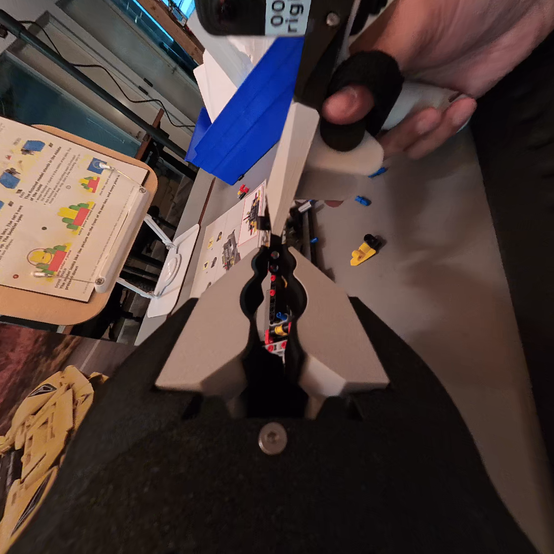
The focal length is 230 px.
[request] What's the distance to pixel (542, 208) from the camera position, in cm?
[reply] 11.9
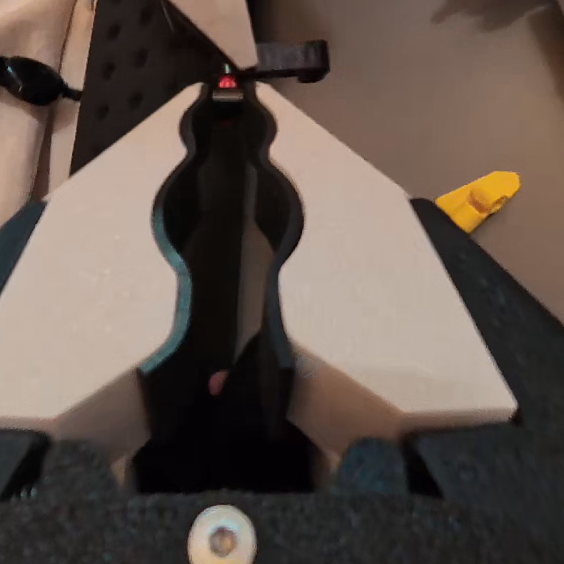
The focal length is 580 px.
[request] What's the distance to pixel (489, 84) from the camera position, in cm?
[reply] 18.1
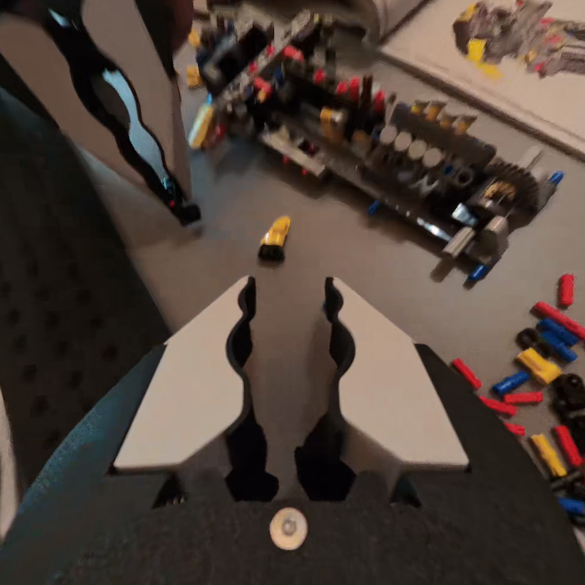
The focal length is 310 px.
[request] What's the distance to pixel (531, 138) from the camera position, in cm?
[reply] 18.3
